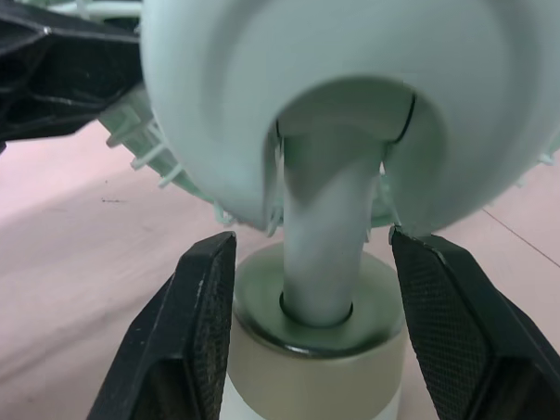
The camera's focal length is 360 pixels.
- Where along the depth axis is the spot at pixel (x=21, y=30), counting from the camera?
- About 6.2 cm.
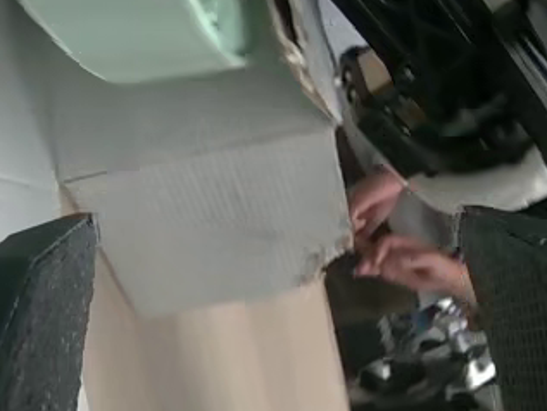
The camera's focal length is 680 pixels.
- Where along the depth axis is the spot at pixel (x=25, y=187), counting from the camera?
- About 19.0 cm.
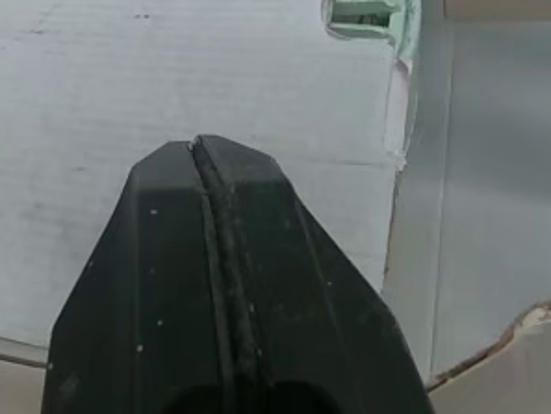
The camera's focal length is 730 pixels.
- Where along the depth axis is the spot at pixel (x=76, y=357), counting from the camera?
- About 6.3 cm.
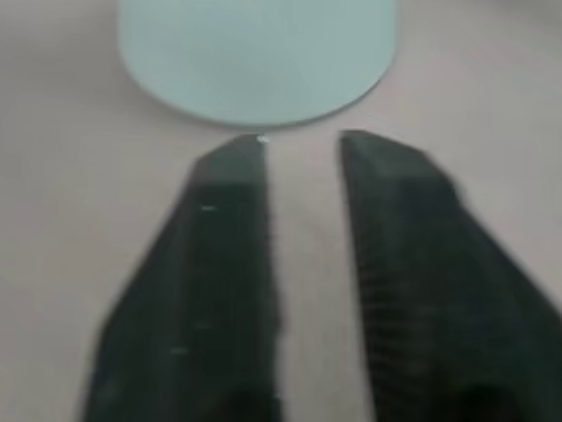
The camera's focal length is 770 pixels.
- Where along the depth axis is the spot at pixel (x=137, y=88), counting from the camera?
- About 21.4 cm.
